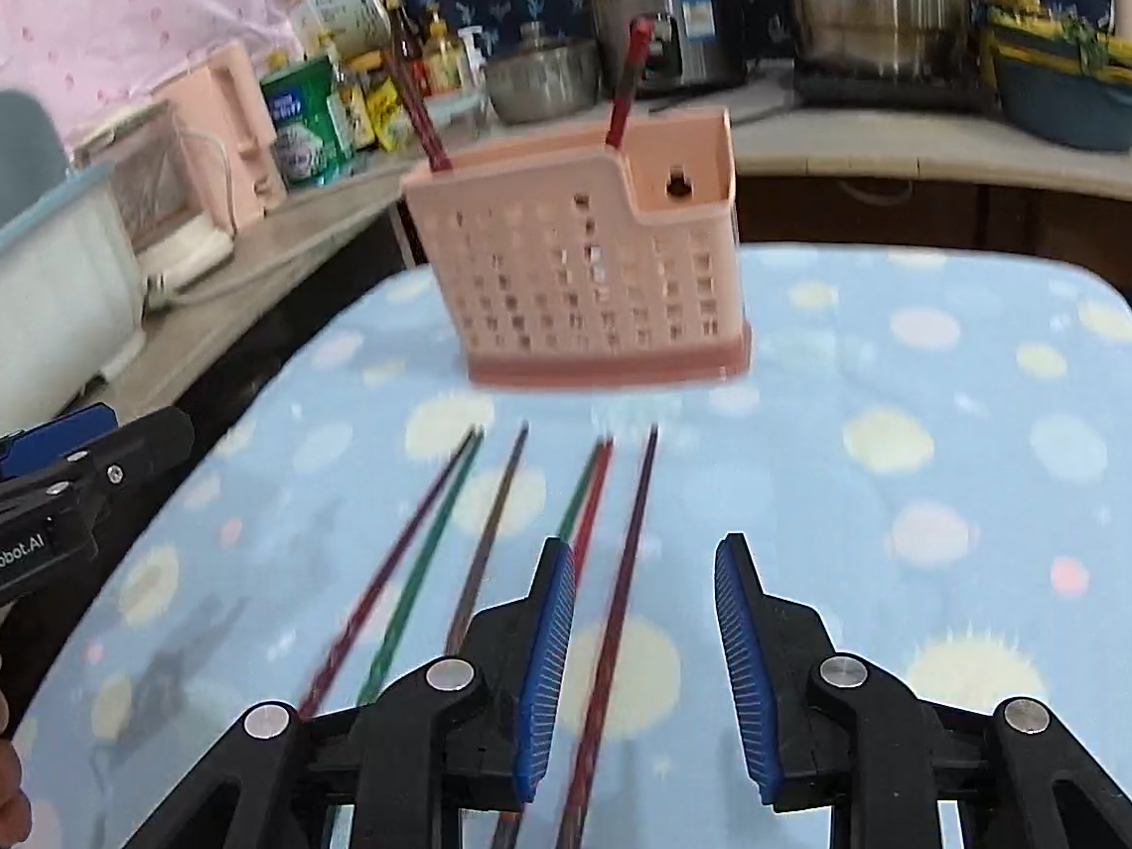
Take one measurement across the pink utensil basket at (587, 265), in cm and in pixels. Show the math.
Physical size ≈ 16.1 cm
Edge pixels: (563, 128), (589, 387)
Size in pixels = √((589 − 563)² + (387 − 128)²) = 260 px
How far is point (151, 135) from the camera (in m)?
0.56
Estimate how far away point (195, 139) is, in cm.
54.9
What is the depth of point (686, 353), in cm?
35.7
